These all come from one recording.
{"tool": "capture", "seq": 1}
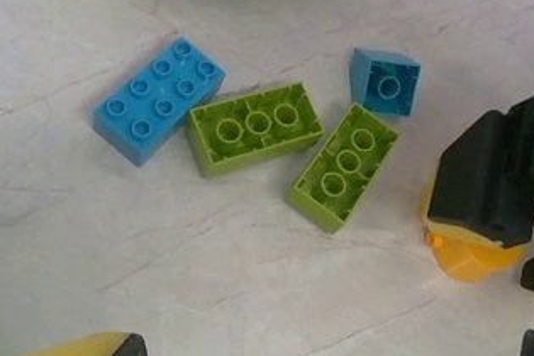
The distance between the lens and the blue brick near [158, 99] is 0.33 m.
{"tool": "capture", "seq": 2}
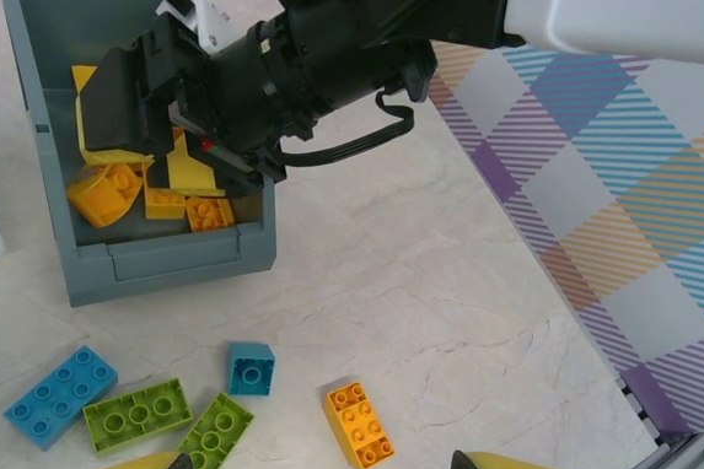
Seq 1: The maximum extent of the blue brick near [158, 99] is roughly 0.07 m.
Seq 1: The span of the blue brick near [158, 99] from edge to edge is 0.03 m.
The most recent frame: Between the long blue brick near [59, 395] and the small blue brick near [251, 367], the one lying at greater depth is the small blue brick.
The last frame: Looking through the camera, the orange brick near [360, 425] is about 0.37 m away.
